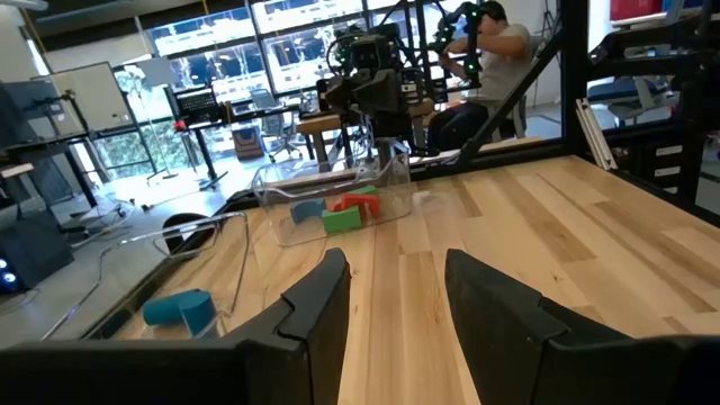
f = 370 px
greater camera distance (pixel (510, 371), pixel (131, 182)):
Pixel (131, 182)
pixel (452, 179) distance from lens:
59.2 centimeters
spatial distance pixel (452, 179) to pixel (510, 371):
54.1 centimeters
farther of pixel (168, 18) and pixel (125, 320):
Pixel (168, 18)
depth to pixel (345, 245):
47.3 centimeters
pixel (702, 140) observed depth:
70.0 centimeters
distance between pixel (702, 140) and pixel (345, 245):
74.0 centimeters
